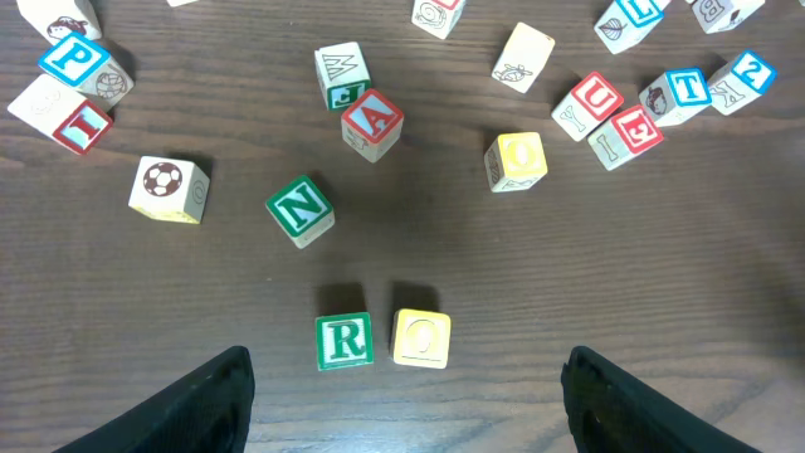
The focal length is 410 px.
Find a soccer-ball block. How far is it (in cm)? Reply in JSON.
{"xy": [171, 183], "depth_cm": 23.2}
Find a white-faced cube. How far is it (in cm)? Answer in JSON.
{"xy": [742, 81], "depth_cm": 30.0}
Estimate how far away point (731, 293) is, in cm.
28.8
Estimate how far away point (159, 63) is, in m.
0.282
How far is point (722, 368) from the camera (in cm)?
27.4
